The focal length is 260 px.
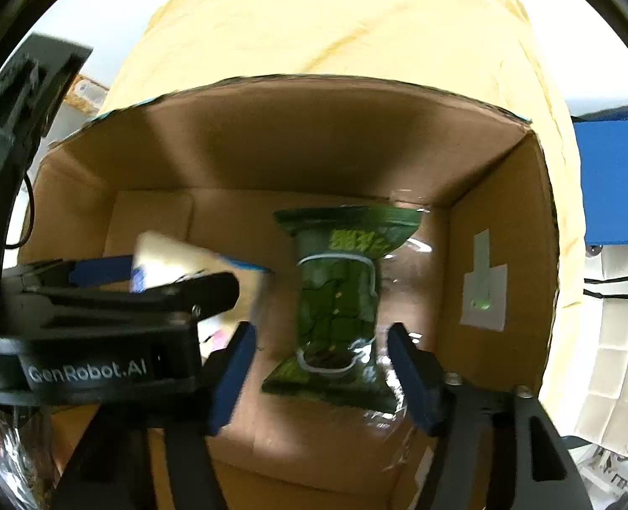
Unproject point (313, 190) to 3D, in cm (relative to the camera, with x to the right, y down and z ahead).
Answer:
(0.0, -4.5, 17.6)

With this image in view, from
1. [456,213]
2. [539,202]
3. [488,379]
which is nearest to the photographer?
[539,202]

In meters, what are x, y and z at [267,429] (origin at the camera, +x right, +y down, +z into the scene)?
(-0.036, 0.133, 0.162)

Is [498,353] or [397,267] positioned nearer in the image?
[498,353]

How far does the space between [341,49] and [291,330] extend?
24.8 centimetres

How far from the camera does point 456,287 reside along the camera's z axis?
147mm

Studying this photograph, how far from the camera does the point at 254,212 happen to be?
183 millimetres

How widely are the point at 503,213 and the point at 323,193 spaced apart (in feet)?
0.382

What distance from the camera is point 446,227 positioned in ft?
0.531

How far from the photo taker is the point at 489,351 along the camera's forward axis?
102mm

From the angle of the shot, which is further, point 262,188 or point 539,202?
point 262,188

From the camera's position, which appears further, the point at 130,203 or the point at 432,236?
the point at 130,203

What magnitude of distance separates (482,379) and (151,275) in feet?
0.665

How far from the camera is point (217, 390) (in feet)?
0.232

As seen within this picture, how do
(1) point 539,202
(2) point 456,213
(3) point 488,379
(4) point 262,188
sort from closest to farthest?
1. (1) point 539,202
2. (3) point 488,379
3. (2) point 456,213
4. (4) point 262,188

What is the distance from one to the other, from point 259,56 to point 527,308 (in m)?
0.292

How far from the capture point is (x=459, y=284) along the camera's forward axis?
0.144 metres

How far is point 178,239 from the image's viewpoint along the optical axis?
0.191 meters

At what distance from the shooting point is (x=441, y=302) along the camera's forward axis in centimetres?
15.7

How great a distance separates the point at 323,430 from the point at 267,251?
13.7 cm

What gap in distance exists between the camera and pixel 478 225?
129 mm

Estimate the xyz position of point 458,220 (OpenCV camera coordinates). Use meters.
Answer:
(0.096, -0.023, 0.152)

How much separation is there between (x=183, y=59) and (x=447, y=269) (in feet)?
1.191
